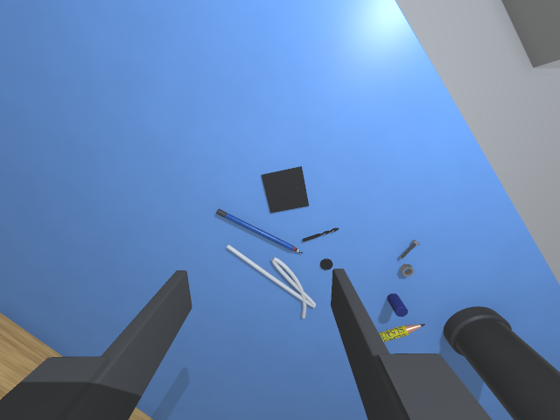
To be level with the pen located at column 257, row 230, the gripper must still advance 207 mm.
The gripper's remaining advance to be level with the cylinder is 183 mm.
I need to move sideways to line up with the cylinder, and the move is 185 mm right.
Compared with the fingertips, the pen located at column 257, row 230 sits off to the side by 24 mm left.
Measured left/right from the fingertips, the nut sits 196 mm right.
To face the tile head-on, the hand should translate 16 mm right and 11 mm up.
The left/right gap between the gripper fingers and the bolt measures 198 mm right.
